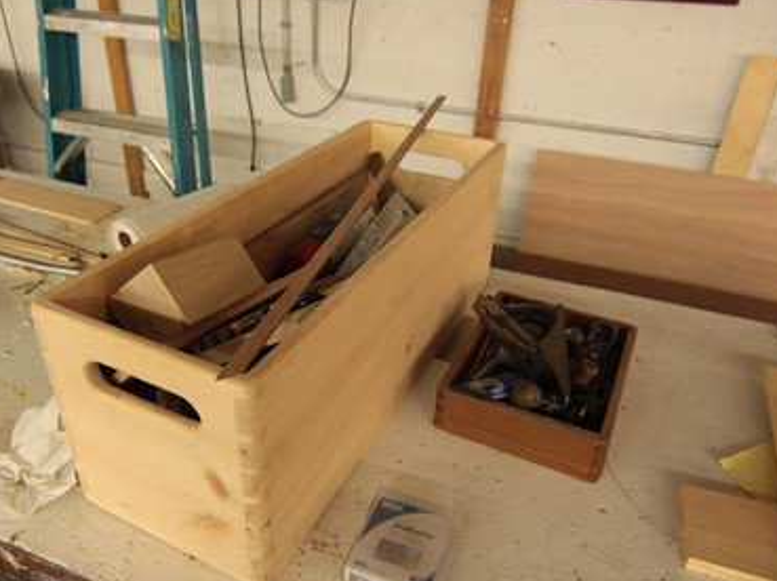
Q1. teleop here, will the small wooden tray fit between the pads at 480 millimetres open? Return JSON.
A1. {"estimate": true}

